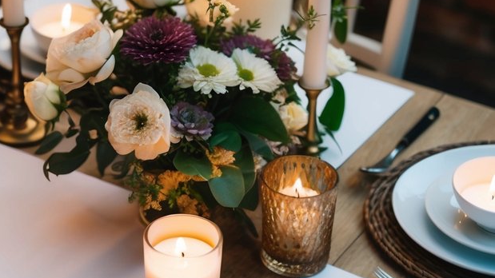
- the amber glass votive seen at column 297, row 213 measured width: 6cm
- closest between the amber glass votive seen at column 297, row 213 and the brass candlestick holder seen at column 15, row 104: the amber glass votive
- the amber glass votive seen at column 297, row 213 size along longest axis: 10cm
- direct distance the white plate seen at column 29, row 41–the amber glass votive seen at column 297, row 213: 41cm
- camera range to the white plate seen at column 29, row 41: 163cm
